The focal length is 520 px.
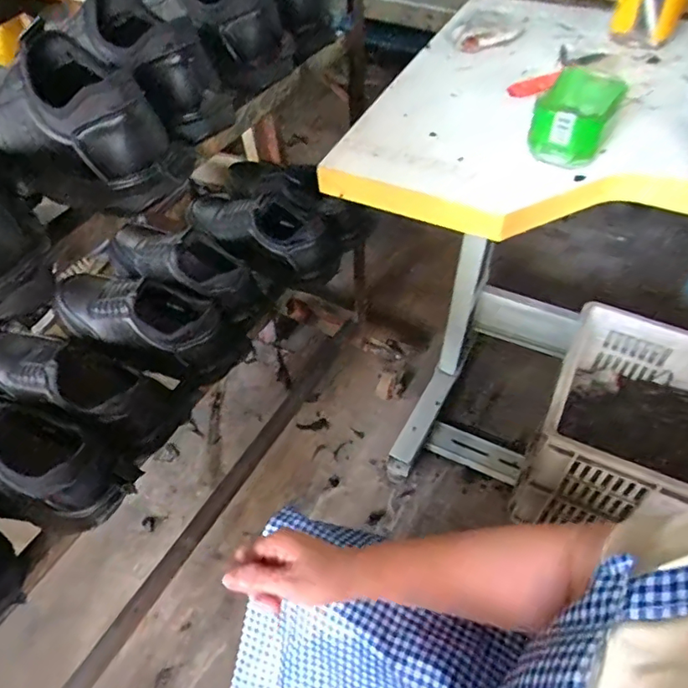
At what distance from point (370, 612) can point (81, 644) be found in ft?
2.618

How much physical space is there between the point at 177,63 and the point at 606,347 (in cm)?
95.4

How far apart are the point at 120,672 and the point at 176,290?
73.2 centimetres

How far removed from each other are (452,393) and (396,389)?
13.9 centimetres

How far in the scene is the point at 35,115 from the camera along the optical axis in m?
0.416

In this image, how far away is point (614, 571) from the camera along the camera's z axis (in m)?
0.322

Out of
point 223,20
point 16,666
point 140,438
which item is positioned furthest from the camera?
point 16,666

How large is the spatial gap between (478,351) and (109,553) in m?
0.919

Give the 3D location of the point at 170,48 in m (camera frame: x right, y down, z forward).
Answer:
(-0.152, -0.258, 0.457)

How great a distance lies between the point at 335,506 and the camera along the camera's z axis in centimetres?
116.3

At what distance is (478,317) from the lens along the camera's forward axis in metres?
1.187

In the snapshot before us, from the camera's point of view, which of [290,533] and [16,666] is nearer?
[290,533]

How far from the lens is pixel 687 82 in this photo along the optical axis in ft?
2.162

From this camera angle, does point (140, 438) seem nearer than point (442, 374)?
Yes

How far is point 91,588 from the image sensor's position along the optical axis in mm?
1047

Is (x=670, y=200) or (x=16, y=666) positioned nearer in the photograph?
(x=670, y=200)

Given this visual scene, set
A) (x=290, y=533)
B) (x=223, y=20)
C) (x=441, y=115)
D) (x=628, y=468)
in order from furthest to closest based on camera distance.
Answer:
(x=628, y=468) → (x=441, y=115) → (x=223, y=20) → (x=290, y=533)

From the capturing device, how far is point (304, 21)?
672 millimetres

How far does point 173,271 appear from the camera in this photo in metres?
0.734

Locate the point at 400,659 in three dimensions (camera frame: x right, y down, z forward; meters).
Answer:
(0.052, 0.292, 0.485)

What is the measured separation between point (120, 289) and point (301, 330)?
0.724 metres

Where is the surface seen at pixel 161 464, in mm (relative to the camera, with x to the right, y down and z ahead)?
(-432, 287, 1242)

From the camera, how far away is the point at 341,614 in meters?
0.523
